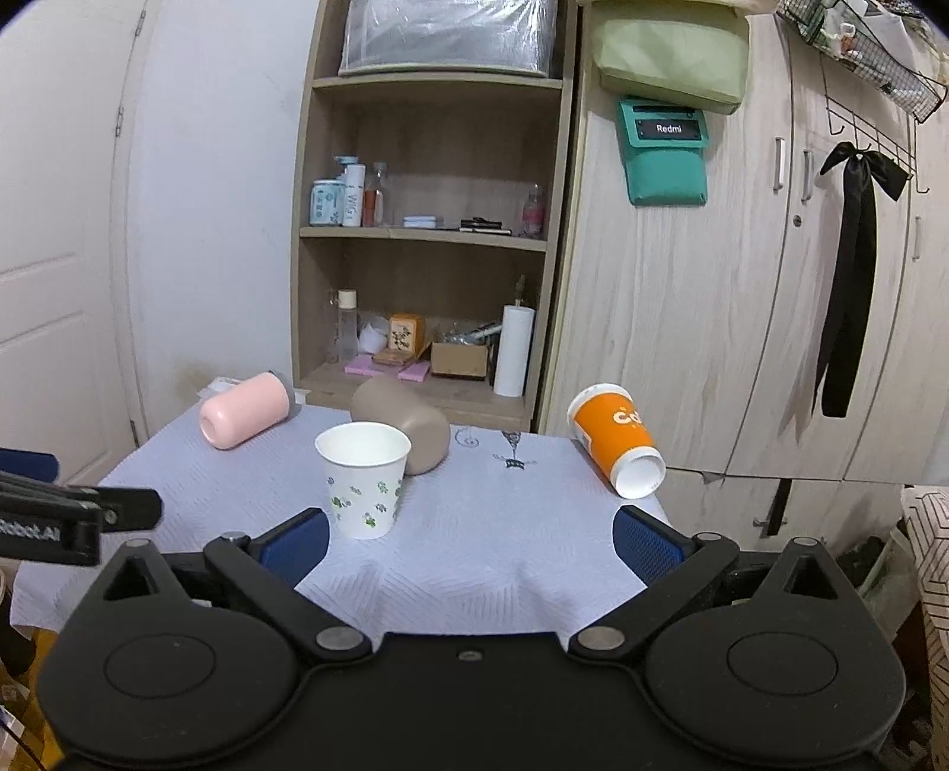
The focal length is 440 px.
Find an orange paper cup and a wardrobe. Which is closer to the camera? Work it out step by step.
Orange paper cup: at (617, 439), depth: about 44.5 cm
Wardrobe: at (741, 296), depth: about 62.2 cm
Comparison: 44.5 < 62.2
Closer to the camera: orange paper cup
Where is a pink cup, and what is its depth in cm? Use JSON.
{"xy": [245, 408], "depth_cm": 43.5}
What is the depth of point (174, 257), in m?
1.097
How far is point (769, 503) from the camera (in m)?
0.777
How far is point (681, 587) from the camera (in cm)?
6.7
